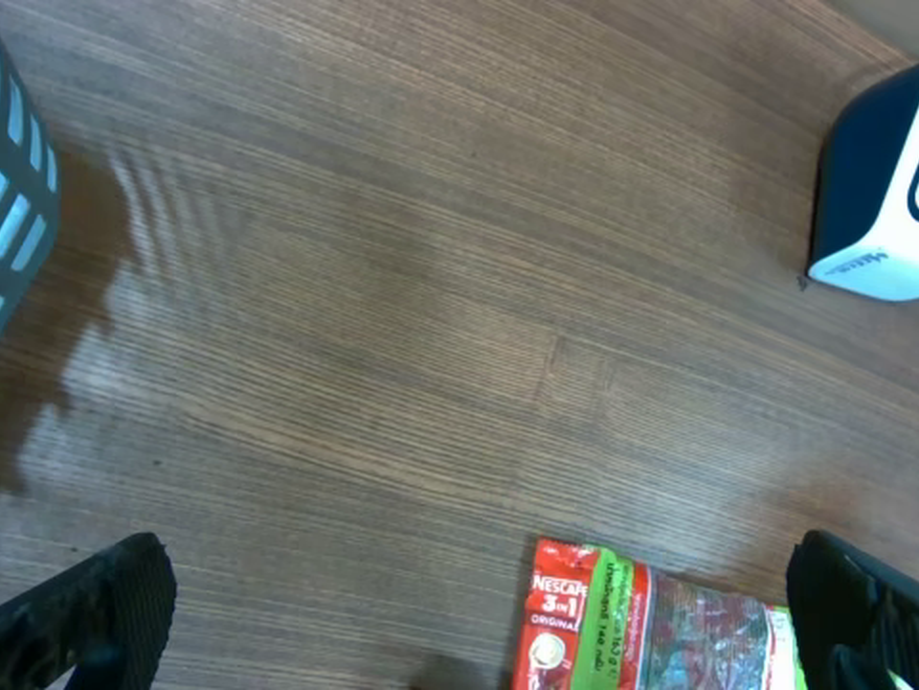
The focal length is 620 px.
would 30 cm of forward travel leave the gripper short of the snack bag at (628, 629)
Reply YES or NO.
NO.
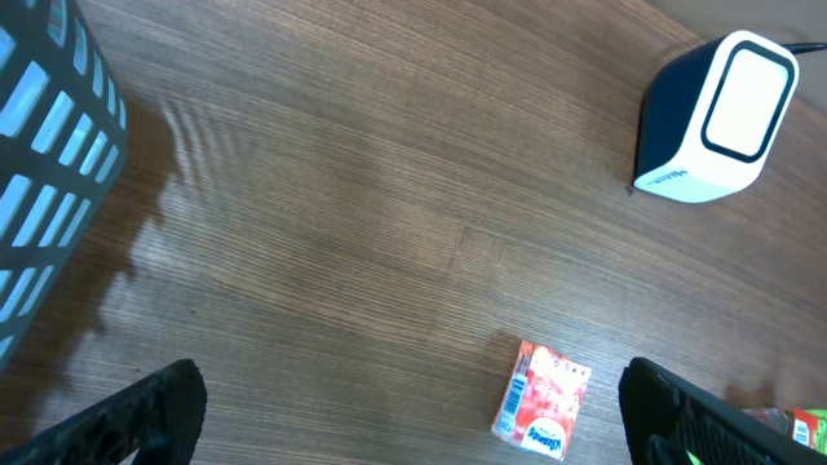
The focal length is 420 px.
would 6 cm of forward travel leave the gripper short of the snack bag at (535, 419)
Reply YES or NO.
YES.
